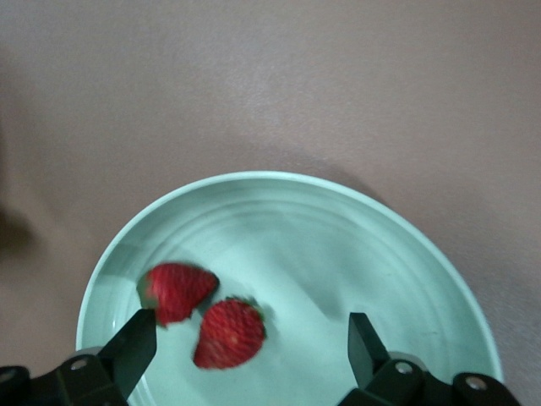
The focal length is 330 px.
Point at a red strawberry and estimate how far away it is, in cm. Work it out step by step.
Position in the image: (232, 334)
Endpoints: (200, 328), (262, 343)
Size in pixels = √((262 − 200)² + (343 − 328)²) = 64 px
Physical size ≈ 3.1 cm
Distance from the camera = focal length × physical size / size in pixels = 330 × 3.1 / 64 = 16.0 cm
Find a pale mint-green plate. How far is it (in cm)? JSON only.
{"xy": [299, 243], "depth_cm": 16.3}
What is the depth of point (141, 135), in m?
0.181
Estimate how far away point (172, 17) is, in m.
0.171
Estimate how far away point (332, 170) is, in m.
0.163
